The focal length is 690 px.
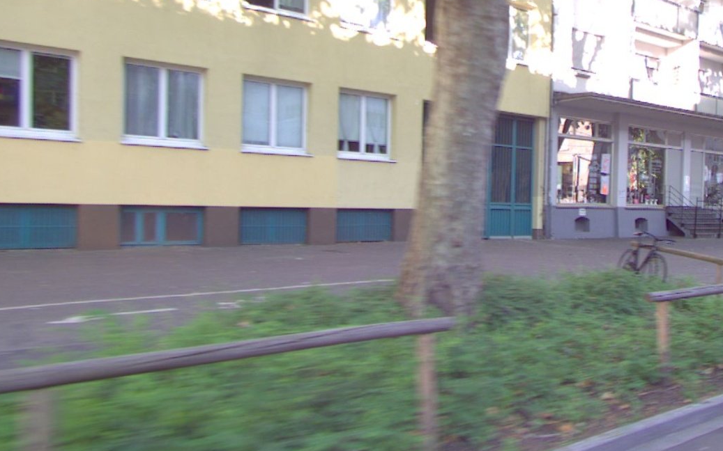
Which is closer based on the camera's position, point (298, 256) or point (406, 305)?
point (406, 305)

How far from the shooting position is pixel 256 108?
17.4 m

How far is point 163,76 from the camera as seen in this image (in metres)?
16.2

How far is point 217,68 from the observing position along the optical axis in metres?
16.5

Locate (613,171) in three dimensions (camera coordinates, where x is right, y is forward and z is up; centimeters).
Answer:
(916, 2417, 188)

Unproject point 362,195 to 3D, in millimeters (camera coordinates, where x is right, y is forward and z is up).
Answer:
(67, 18593, 755)

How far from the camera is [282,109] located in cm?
1775

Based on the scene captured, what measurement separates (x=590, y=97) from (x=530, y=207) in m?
3.97

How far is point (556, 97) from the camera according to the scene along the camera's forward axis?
2212 centimetres

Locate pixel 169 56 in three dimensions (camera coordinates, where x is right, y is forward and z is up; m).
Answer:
(-4.16, 15.95, 3.61)

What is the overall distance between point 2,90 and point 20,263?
8736 millimetres

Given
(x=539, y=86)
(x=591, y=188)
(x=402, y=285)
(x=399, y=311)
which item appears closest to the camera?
(x=399, y=311)

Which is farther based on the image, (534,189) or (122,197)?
(534,189)

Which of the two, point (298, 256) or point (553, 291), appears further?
point (298, 256)

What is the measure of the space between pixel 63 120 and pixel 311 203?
18.7ft

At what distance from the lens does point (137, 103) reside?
52.6 ft

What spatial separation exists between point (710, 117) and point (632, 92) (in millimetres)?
4326

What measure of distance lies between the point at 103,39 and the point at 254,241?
538cm

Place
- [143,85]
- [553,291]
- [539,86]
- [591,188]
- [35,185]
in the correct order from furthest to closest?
[591,188]
[539,86]
[143,85]
[35,185]
[553,291]

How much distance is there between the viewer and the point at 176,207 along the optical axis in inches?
647

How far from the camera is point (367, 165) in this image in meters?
18.7

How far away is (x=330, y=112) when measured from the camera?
59.1ft

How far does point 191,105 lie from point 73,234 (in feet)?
12.1
